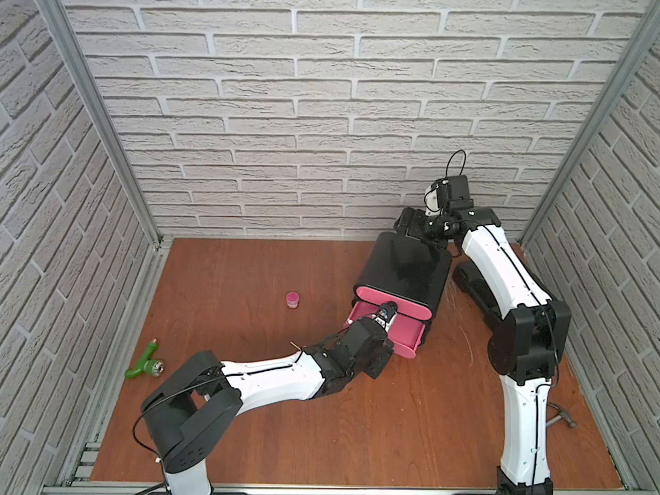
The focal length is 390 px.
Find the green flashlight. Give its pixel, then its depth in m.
(145, 362), 0.930 m
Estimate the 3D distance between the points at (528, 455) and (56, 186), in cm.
102.2
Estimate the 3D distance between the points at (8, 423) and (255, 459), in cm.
45.3
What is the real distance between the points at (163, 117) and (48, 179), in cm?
31.5
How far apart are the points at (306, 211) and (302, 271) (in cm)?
19.1
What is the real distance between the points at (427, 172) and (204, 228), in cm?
71.0
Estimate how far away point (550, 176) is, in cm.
108.8
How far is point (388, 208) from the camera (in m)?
1.19
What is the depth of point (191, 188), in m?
1.13
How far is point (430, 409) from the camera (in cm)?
89.9
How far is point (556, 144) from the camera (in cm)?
101.8
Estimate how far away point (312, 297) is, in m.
1.09
